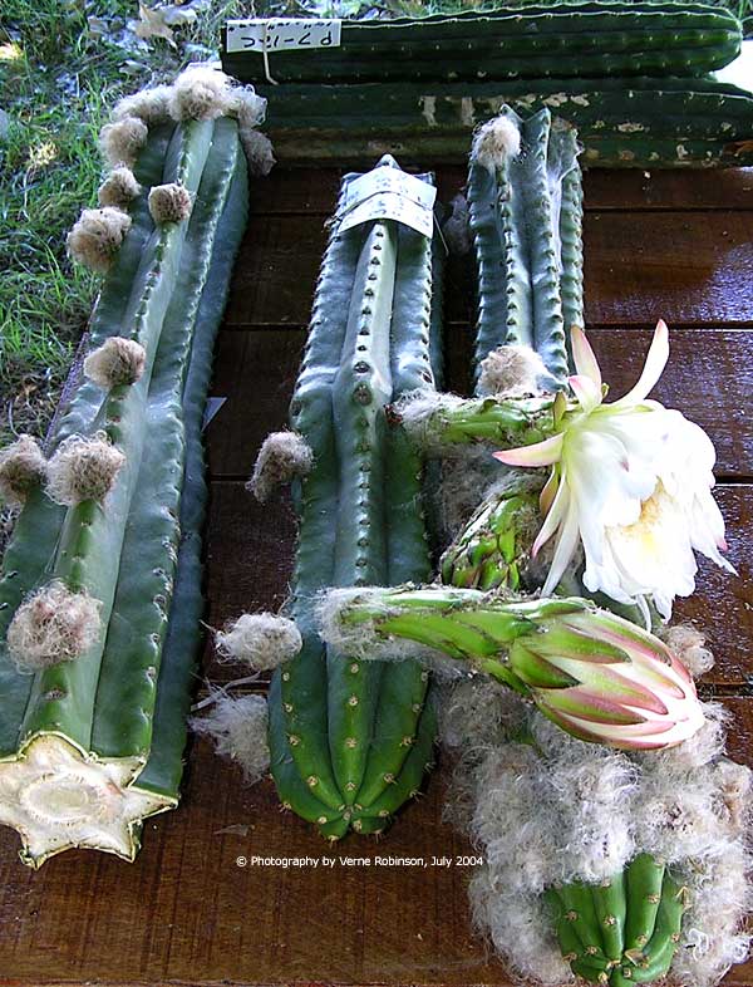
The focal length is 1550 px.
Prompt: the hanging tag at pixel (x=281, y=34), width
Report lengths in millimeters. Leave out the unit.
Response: 25

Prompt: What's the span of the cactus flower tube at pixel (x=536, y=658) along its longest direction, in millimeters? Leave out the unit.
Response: 186

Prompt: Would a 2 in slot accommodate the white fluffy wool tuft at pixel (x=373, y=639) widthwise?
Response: Yes

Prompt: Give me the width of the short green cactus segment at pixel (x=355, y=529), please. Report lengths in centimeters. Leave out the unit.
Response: 7.3

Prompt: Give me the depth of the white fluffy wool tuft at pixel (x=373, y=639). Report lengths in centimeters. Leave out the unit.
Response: 79.8

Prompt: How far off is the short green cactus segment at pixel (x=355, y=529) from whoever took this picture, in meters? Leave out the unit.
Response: 0.875

